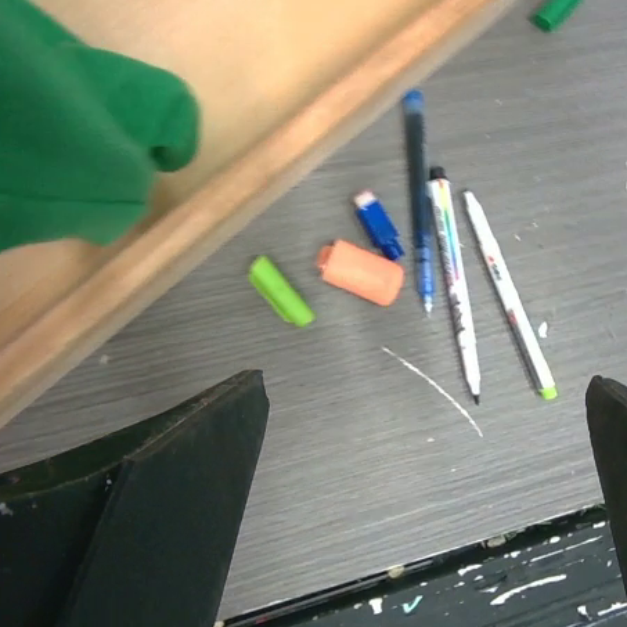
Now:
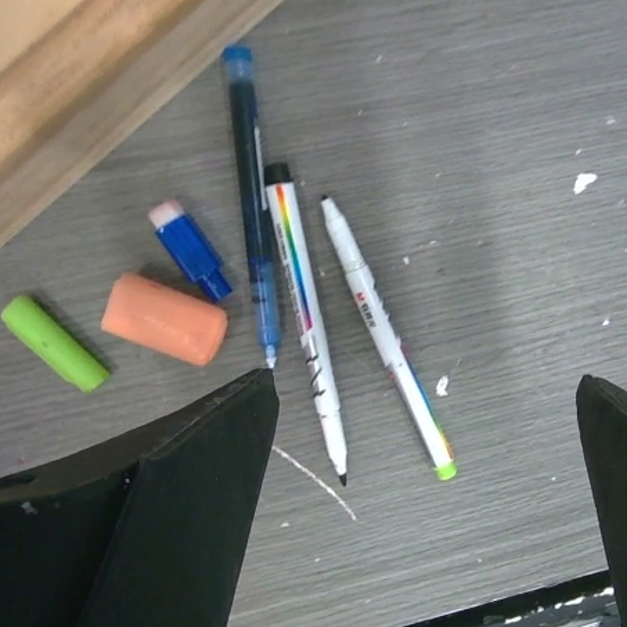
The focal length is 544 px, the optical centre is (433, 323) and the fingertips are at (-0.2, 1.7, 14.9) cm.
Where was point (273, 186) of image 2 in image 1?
[435, 180]
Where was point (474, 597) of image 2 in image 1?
[569, 504]
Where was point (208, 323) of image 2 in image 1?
[391, 276]
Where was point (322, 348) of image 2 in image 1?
[464, 296]
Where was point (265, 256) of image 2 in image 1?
[426, 230]
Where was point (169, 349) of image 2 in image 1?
[365, 294]
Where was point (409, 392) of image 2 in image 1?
[523, 332]
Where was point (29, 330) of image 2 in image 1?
[269, 279]
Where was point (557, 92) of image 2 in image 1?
[611, 125]
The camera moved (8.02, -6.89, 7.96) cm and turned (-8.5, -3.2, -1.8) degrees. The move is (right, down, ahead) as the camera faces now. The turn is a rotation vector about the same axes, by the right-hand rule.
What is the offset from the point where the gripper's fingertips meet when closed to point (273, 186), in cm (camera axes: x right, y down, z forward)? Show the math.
Match in image 1: (435, 180)
Lens distortion: small
Without the rotation = (435, 180) rotated by (8.5, 3.2, 1.8) degrees = (472, 90)
Parallax in x = 472 − 273 = 199 px
Pixels from centre = 472 − 433 = 39 px
Depth = (focal length × move right − pixels from centre × move ahead) / parallax = (544 × 8.02 − 39 × 7.96) / 199 = (4362.88 − 310.44) / 199 = 4052.44 / 199 = 20.4 cm
Right of the camera = (x − centre x) × depth / focal length = (273 − 433) × 20.4 / 544 = -6.0 cm
Down from the camera = (y − centre y) × depth / focal length = (186 − 323) × 20.4 / 544 = -5.1 cm
Offset = (right, down, depth) − fingertips = (-6.0, -5.1, 20.4) − (-0.2, 1.7, 14.9) = (-5.8, -6.8, 5.5) cm
Would the fingertips close on that exact spot? no
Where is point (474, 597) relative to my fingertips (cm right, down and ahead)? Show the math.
Match in image 1: (569, 504)
Lens distortion: small
Without the rotation = (569, 504) rotated by (8.5, 3.2, 1.8) degrees = (592, 424)
Parallax in y = 424 − 597 = -173 px
Pixels from centre = 424 − 323 = 101 px
Depth = (focal length × move down − pixels from centre × move ahead) / parallax = (544 × (-6.89) − 101 × 7.96) / (-173) = (-3748.16 − 803.96) / (-173) = -4552.12 / (-173) = 26.3 cm
Right of the camera ≈ 2.0 cm
Down from the camera ≈ 13.4 cm
Offset = (right, down, depth) − fingertips = (2.0, 13.4, 26.3) − (-0.2, 1.7, 14.9) = (2.2, 11.7, 11.4) cm
Would the fingertips close on that exact spot? no
